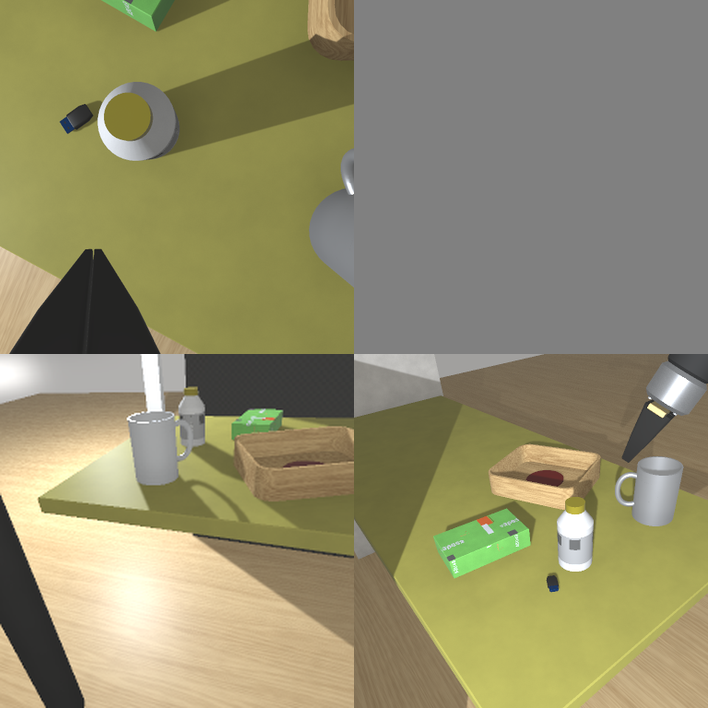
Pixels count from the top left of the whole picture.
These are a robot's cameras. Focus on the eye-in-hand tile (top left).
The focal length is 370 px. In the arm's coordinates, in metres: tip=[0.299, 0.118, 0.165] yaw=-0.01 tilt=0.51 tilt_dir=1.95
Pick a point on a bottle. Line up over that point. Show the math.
Bottle: at (138, 121)
Spot straight below the gripper: (148, 201)
Error right in the picture ~ 0.008 m, ignoring height (the point only appears left of the landing spot because of the viewpoint)
Error up in the picture ~ 0.065 m
Picture right, in the arm's axes = (cos(yaw), sin(yaw)) = (cos(-0.01), sin(-0.01)) = (1.000, -0.010)
Picture up, in the arm's axes = (-sin(yaw), cos(yaw)) = (0.010, 1.000)
Move = error right * picture right + error up * picture up = 0.008 * (1.000, -0.010) + 0.065 * (0.010, 1.000) = (0.009, 0.065) m
New position = tip + move = (0.299, 0.118) + (0.009, 0.065) = (0.308, 0.183) m
Length of the move = sqrt(0.009**2 + 0.065**2) = 0.066 m
Lined up before the move (within 0.02 m)? 0.066 >= 0.02, so no
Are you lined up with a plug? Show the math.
Plug: at (77, 118)
Spot straight below the gripper: (148, 201)
Error right in the picture ~ -0.066 m
Error up in the picture ~ 0.080 m
Picture right, in the arm's axes = (cos(yaw), sin(yaw)) = (cos(-0.01), sin(-0.01)) = (1.000, -0.010)
Picture up, in the arm's axes = (-sin(yaw), cos(yaw)) = (0.010, 1.000)
Move = error right * picture right + error up * picture up = -0.066 * (1.000, -0.010) + 0.080 * (0.010, 1.000) = (-0.065, 0.081) m
New position = tip + move = (0.299, 0.118) + (-0.065, 0.081) = (0.234, 0.199) m
Length of the move = sqrt((-0.065)**2 + 0.081**2) = 0.104 m
Lined up (within 0.02 m)? 0.104 >= 0.02, so no
